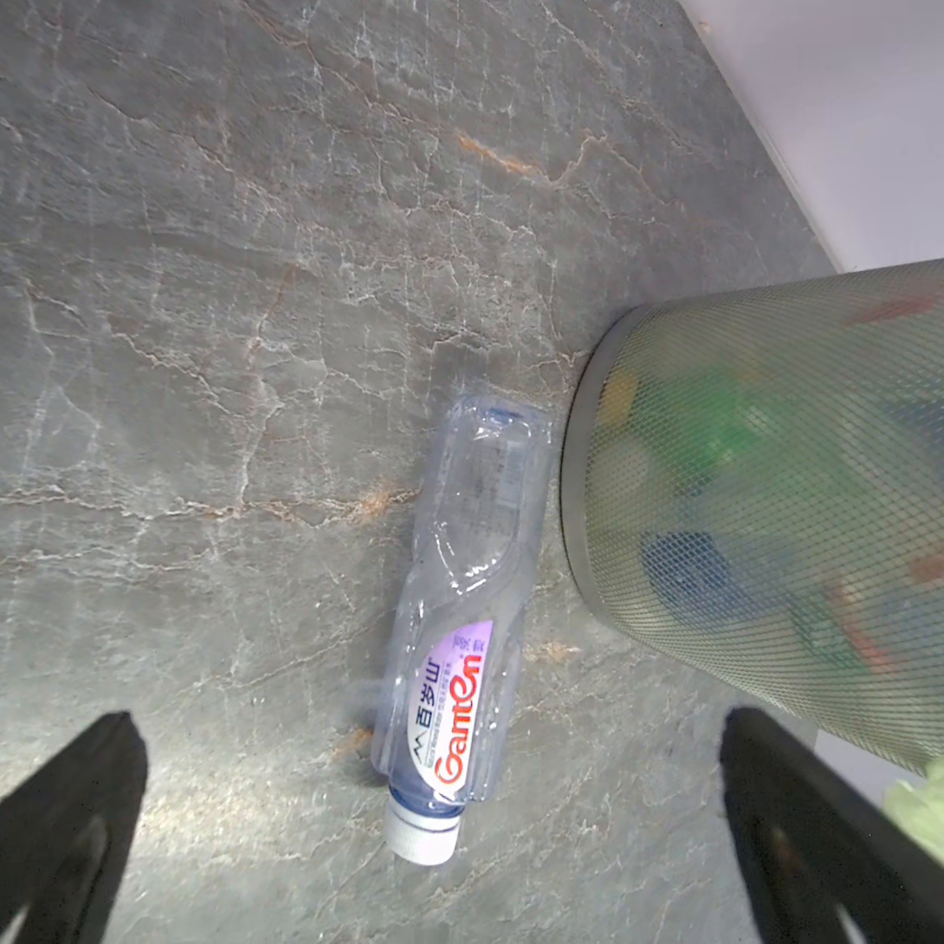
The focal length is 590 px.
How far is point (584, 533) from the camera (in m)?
0.33
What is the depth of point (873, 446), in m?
0.23
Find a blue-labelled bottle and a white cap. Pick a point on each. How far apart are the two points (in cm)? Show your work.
Blue-labelled bottle: pixel (452, 656), depth ≈ 23.3 cm
White cap: pixel (418, 837), depth ≈ 23.8 cm
Offset across the image ≈ 7.2 cm
Depth offset = 23.8 - 23.3 = 0.5 cm
Total distance = sqrt(offset across the image^2 + depth offset^2) = sqrt(7.2^2 + 0.5^2) = 7.2 cm
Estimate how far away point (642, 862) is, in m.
0.43
